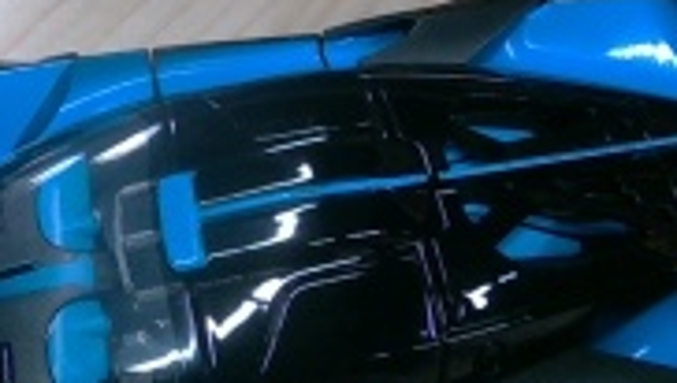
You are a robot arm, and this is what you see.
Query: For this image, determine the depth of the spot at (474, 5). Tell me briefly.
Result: Approximately 11.9 cm.
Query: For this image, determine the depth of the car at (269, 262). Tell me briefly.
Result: Approximately 8.8 cm.
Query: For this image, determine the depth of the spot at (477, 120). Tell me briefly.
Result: Approximately 10.4 cm.
